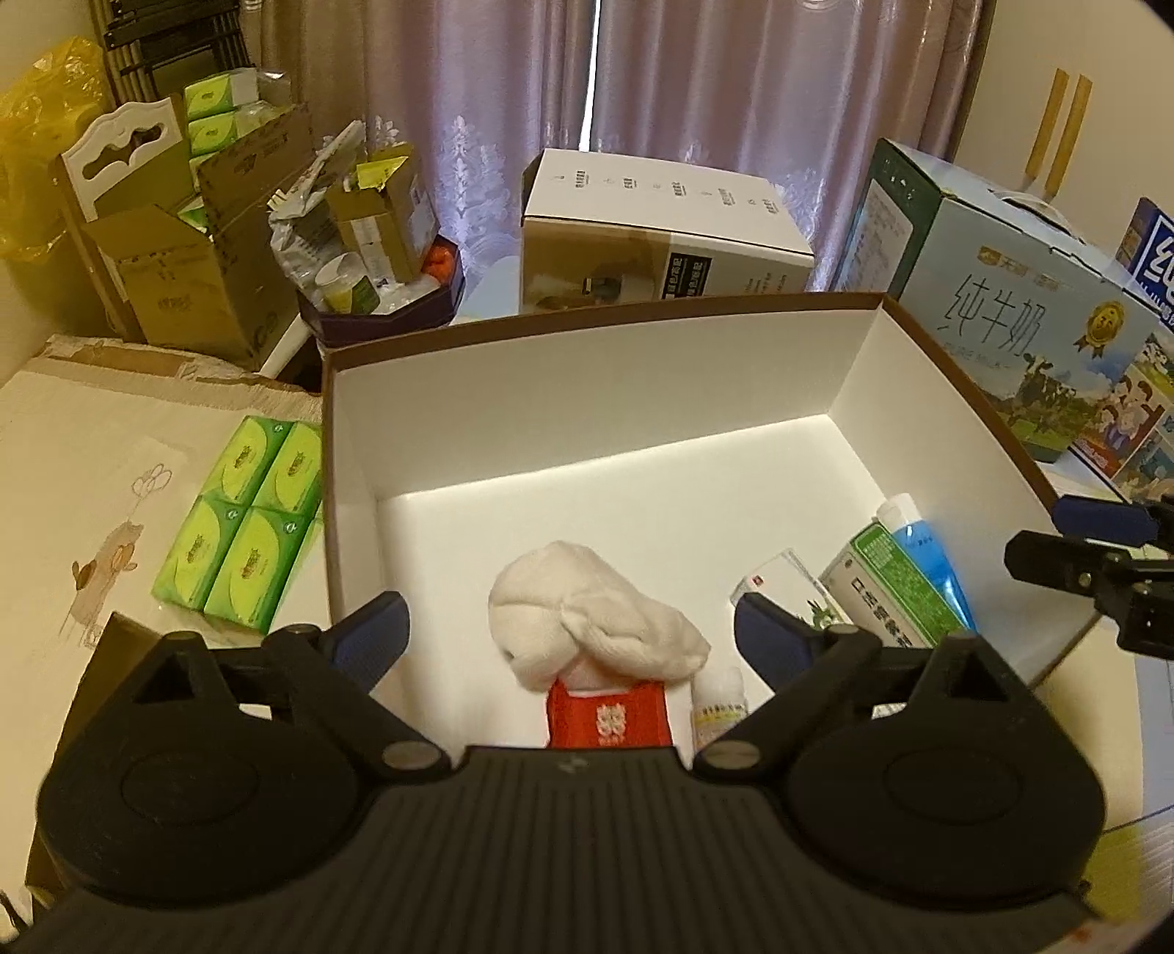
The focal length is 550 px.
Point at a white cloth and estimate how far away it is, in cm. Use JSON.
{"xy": [560, 604], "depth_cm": 22.9}
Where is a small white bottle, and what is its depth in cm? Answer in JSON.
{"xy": [719, 693], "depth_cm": 23.6}
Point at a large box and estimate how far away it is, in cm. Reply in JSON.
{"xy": [613, 230], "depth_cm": 29.6}
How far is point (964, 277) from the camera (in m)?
0.280
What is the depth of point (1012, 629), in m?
0.237
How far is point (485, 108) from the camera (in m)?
1.121
